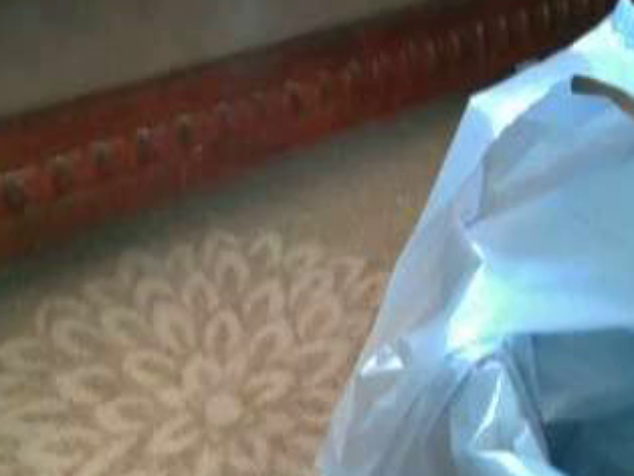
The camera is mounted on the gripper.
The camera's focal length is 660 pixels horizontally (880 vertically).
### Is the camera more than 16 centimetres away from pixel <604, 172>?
yes

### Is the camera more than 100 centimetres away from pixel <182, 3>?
no

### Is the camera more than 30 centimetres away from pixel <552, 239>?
no

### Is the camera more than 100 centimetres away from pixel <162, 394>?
no

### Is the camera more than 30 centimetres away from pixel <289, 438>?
yes

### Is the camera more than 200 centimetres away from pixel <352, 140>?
no

